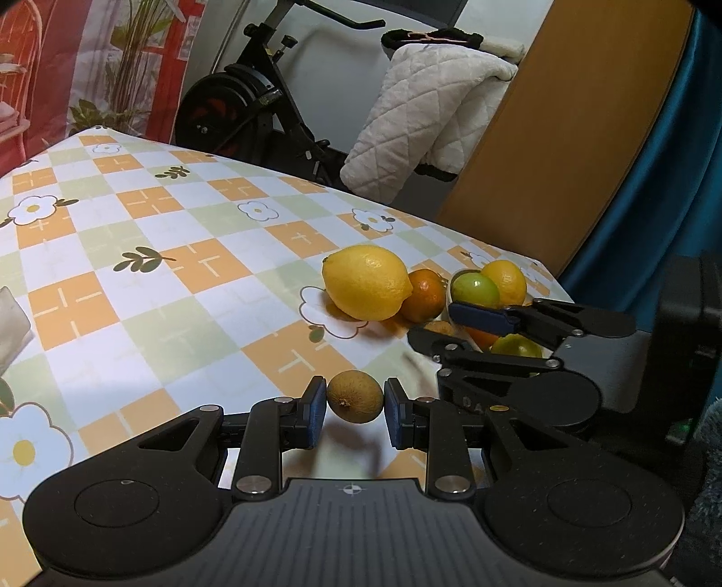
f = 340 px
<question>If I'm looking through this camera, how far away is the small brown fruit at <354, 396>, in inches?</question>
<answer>5.7 in</answer>
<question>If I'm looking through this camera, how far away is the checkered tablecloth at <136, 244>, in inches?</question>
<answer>8.7 in</answer>
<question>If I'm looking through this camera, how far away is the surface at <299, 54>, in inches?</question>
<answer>42.8 in</answer>
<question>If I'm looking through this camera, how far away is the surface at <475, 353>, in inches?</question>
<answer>7.1 in</answer>
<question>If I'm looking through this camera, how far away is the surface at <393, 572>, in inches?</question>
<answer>1.5 in</answer>
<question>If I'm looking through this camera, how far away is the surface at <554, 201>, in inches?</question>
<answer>23.4 in</answer>
